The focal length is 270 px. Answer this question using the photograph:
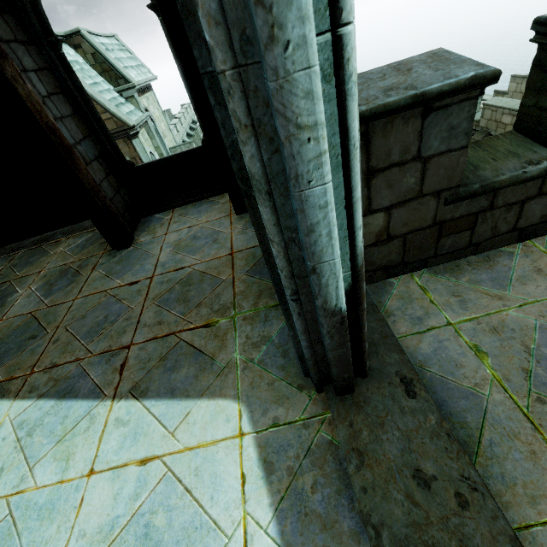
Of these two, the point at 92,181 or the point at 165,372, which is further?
the point at 92,181

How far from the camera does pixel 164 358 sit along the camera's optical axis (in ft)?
9.07

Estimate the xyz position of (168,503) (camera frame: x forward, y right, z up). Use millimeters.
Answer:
(1828, -700, -1540)

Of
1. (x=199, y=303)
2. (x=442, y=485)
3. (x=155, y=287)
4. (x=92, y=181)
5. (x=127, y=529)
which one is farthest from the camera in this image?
(x=92, y=181)

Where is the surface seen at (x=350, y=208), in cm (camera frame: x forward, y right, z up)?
(115, 33, 27)

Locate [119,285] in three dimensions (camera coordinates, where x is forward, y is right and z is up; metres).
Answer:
(3.98, -2.25, -0.18)

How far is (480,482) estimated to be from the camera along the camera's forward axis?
150cm

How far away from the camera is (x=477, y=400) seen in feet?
6.02

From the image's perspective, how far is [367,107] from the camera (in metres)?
1.79

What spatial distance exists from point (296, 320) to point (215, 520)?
53.9 inches

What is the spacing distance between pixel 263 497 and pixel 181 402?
1.01 m

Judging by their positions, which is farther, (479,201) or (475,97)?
(479,201)

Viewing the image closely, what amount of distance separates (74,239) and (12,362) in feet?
10.5

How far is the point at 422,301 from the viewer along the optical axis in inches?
99.3

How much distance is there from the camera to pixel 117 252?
4801 mm

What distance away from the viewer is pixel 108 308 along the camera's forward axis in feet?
12.0

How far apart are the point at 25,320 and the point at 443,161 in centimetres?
539

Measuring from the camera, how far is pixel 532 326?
2105mm

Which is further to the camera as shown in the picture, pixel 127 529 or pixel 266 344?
pixel 266 344

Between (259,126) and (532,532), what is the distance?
7.46 ft

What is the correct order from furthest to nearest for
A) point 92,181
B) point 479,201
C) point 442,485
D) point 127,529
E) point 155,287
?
point 92,181 > point 155,287 > point 479,201 > point 127,529 > point 442,485

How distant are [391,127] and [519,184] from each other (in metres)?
1.33

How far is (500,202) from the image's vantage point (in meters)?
2.41
